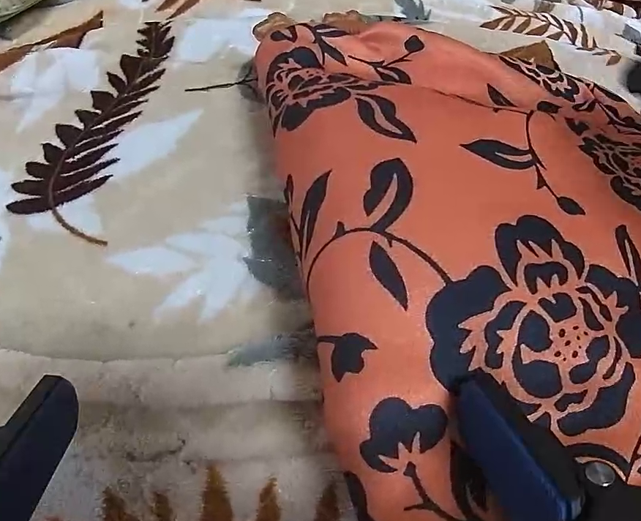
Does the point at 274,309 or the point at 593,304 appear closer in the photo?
the point at 593,304

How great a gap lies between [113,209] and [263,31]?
0.466ft

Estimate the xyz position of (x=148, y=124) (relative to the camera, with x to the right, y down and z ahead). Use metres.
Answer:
(-0.101, -0.081, 0.244)

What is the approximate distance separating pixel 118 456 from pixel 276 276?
9.6 centimetres

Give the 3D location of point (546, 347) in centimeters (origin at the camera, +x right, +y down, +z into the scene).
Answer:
(6.3, 2.4, 11.2)

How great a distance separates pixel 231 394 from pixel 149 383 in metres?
0.029

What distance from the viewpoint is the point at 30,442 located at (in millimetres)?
74

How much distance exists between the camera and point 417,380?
0.112 m

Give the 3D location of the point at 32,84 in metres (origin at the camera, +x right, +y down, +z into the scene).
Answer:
(-0.200, -0.126, 0.252)

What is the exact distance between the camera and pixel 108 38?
0.970 ft

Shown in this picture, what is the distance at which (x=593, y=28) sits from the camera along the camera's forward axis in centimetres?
41.0

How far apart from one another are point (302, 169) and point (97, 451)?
0.125m

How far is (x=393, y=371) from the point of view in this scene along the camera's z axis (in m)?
0.114

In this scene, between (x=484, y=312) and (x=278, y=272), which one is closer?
(x=484, y=312)

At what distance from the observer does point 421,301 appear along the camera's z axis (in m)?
0.122

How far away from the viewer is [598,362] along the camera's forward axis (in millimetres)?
109

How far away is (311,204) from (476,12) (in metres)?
0.356

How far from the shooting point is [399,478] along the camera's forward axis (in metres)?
0.102

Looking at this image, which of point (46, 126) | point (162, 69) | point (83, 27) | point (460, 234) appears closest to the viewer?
point (460, 234)

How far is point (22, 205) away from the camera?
0.648 feet

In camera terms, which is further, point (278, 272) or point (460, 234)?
point (278, 272)

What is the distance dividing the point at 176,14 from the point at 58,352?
1.020 feet

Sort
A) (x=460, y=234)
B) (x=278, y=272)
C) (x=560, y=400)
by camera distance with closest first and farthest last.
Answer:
(x=560, y=400) → (x=460, y=234) → (x=278, y=272)
